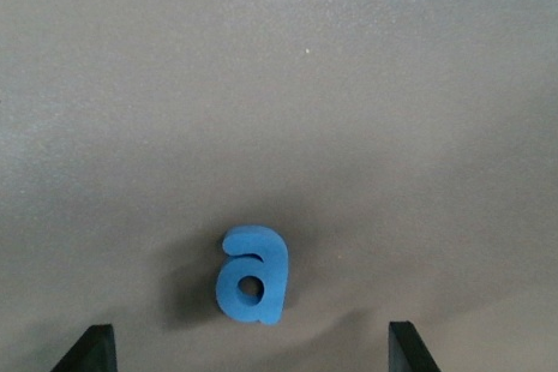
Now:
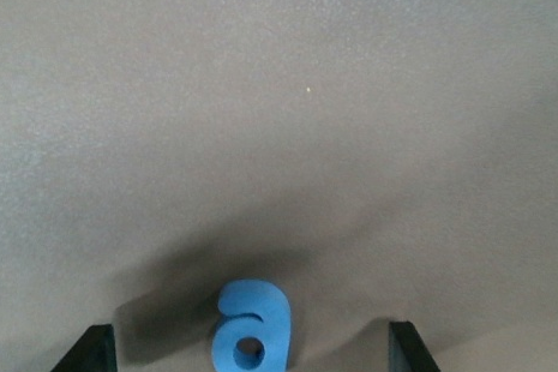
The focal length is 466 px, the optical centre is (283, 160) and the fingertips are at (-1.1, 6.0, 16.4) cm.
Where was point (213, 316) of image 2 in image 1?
[218, 257]
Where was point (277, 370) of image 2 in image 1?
[275, 307]
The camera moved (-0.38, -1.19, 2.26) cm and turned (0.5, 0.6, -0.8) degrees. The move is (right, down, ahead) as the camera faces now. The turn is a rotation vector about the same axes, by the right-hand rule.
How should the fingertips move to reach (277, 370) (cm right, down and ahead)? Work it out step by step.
In image 1: (275, 307)
Lens distortion: small
Corrected for the turn = (275, 307) rotated by (-0.5, -0.6, 0.8) degrees = (268, 311)
Parallax in y = 311 - 370 = -59 px
Pixels from centre = 311 - 160 = 151 px
Depth = (focal length * move down - pixels from centre * move ahead) / parallax = (466 * (-1.19) - 151 * 2.26) / (-59) = (-554.54 - 341.26) / (-59) = -895.8 / (-59) = 15.2 cm
Right of the camera = (x - centre x) * depth / focal length = (277 - 283) * 15.2 / 466 = -0.2 cm
Down from the camera = (y - centre y) * depth / focal length = (370 - 160) * 15.2 / 466 = 6.8 cm
From the fingertips = (right, down, depth) - fingertips = (-0.2, 6.8, 15.2) - (-1.1, 6.0, 16.4) = (0.9, 0.8, -1.2) cm
Is that point where the fingertips would close? yes
